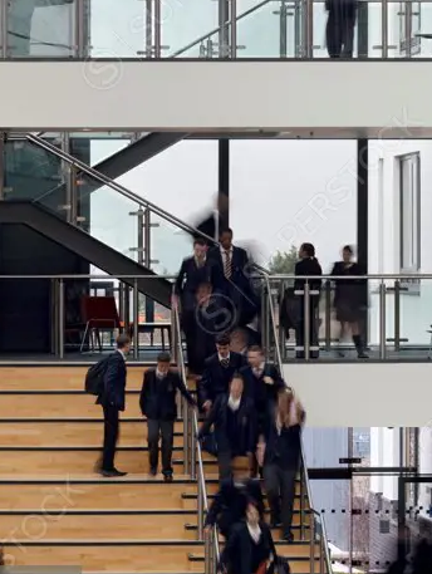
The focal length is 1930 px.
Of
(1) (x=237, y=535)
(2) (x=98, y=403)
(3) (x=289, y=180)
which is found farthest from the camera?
(3) (x=289, y=180)

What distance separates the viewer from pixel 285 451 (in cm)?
1943

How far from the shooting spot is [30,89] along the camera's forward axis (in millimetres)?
22171

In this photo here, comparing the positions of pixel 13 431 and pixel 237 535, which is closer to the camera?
pixel 237 535

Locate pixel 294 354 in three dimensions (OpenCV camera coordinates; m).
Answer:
(0.91, 0.79, 22.55)

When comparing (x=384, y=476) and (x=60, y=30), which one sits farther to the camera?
(x=384, y=476)

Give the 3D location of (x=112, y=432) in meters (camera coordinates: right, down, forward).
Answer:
(-1.10, 1.55, 20.57)

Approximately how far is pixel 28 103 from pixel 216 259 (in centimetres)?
286

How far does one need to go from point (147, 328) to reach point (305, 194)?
4.76 metres

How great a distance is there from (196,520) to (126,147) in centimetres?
610

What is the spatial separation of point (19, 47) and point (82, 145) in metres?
2.03

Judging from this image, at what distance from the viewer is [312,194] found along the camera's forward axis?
89.8 feet

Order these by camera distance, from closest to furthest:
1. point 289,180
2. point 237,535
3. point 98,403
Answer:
point 237,535 < point 98,403 < point 289,180

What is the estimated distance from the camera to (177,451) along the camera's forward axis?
21.3 metres

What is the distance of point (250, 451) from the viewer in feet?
64.7

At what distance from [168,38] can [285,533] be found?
6152 millimetres

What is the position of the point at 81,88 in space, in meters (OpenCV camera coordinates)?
(-1.56, -2.30, 22.22)

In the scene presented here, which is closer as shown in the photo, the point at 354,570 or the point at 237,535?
the point at 237,535

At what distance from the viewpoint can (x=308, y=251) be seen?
78.9ft

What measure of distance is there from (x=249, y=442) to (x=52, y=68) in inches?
210

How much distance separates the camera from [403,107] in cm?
2256

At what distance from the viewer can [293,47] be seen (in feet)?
74.1

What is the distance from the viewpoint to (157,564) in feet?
64.3
